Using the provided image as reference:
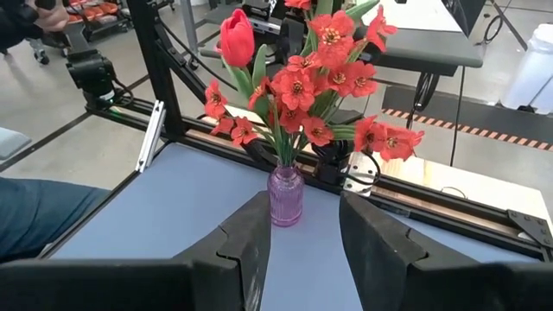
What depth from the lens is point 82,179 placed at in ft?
5.652

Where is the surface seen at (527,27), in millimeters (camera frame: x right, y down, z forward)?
(3409, -1796, 3815)

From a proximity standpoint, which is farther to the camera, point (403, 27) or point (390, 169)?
point (403, 27)

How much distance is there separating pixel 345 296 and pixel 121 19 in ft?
13.244

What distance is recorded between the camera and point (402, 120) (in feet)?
7.317

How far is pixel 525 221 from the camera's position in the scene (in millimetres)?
484

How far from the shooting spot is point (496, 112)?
2424 millimetres

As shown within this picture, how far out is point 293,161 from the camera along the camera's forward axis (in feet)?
1.332

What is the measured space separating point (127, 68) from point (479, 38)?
4.346 metres

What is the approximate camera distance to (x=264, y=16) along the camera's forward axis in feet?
1.159

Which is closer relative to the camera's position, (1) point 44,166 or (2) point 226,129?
(2) point 226,129

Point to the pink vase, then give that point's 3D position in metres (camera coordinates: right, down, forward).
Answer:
(287,196), at (0.011, 0.062, 0.440)

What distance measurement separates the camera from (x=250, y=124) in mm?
287

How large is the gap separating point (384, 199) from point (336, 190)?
3.51 inches

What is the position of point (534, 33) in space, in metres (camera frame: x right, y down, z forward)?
(2.031, -0.992, 2.212)

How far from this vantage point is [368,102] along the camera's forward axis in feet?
7.928

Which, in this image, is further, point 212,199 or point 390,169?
point 390,169

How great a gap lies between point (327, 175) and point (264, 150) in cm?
14.0
